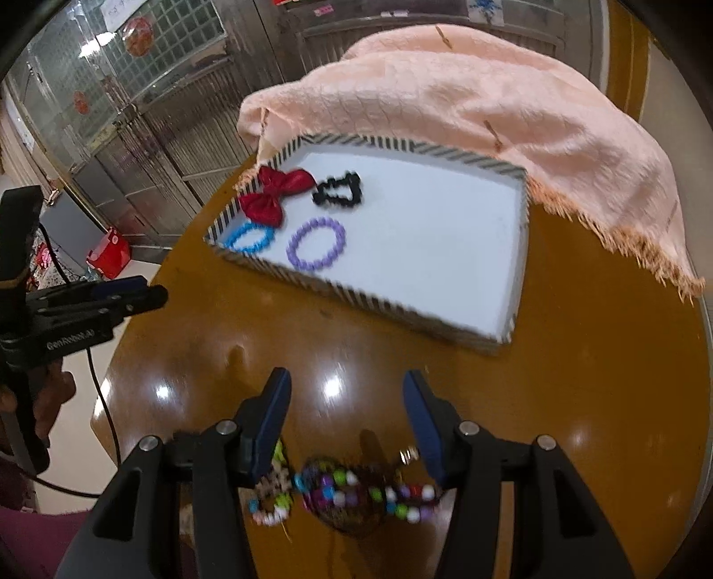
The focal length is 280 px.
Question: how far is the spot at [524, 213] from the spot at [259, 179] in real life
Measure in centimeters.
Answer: 32.7 centimeters

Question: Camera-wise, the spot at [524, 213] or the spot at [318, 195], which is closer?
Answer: The spot at [524, 213]

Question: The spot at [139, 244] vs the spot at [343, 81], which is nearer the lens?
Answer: The spot at [343, 81]

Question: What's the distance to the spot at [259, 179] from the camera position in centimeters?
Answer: 33.4 centimeters

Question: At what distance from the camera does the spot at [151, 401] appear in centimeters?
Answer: 24.2 centimeters

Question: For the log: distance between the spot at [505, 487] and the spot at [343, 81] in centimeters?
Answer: 49.9 centimeters

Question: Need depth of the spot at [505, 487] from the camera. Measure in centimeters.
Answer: 14.3 centimeters

